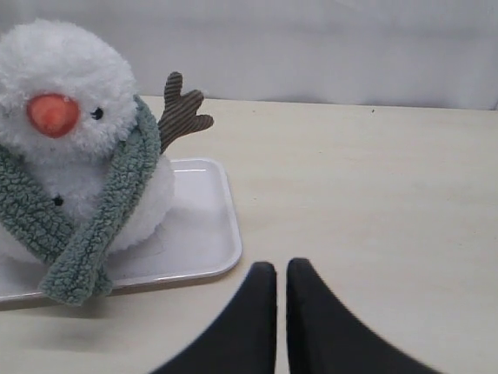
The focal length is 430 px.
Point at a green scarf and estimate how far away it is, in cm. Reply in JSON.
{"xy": [72, 251], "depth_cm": 29.0}
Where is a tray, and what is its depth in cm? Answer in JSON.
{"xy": [196, 243], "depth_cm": 40.7}
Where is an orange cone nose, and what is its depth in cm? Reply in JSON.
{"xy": [53, 113], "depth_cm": 27.3}
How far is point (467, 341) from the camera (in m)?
0.33
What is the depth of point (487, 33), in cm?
64.5
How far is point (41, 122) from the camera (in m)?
0.27
